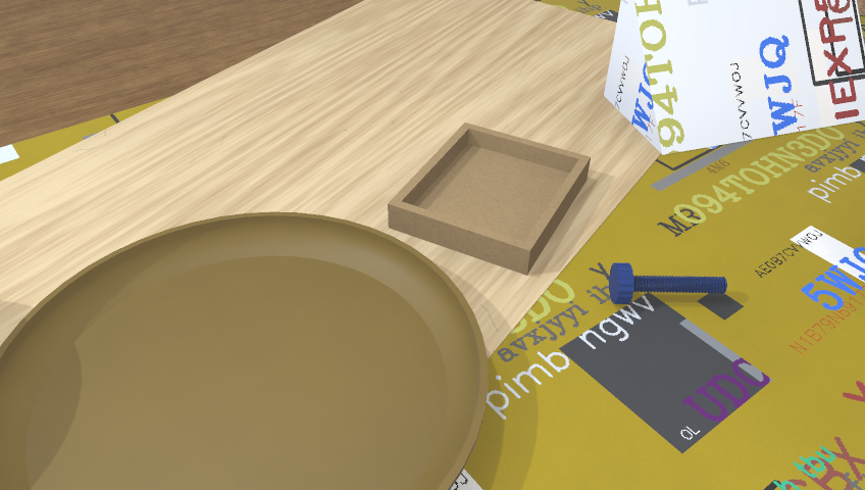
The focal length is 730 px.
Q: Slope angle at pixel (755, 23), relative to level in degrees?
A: about 49°
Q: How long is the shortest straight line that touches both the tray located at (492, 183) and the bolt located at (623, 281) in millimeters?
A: about 27 mm
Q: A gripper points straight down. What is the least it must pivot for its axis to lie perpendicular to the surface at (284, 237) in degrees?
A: about 43°
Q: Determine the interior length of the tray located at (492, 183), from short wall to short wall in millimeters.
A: about 61 mm
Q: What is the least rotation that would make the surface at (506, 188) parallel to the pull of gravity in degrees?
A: about 90°
